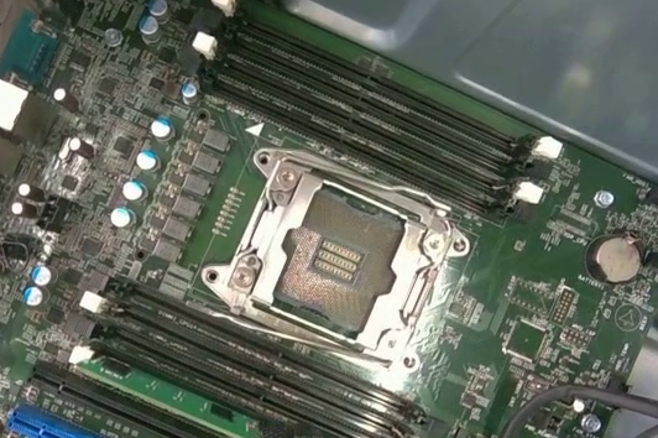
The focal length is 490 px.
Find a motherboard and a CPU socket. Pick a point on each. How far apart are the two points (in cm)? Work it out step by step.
Motherboard: at (255, 225), depth ≈ 21.1 cm
CPU socket: at (337, 260), depth ≈ 21.5 cm
Difference in the image plane ≈ 3.9 cm
Depth difference = 21.5 - 21.1 = 0.4 cm
Total distance = √(difference in the image plane² + depth difference²) = √(3.9² + 0.4²) = 3.9 cm
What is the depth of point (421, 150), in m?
0.21
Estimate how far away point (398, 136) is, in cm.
21.4
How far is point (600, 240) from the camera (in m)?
0.22
